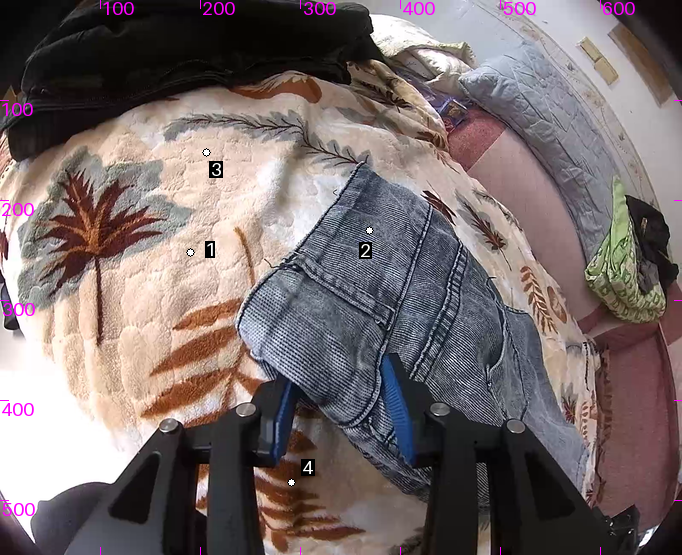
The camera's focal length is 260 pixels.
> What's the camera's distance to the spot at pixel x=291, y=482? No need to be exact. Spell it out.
Eleven centimetres.
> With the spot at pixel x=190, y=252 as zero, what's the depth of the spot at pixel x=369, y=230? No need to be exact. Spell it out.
Three centimetres.
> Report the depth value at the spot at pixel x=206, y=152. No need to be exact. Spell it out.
Sixteen centimetres.
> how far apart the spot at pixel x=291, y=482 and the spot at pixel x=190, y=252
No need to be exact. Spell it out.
Thirteen centimetres.
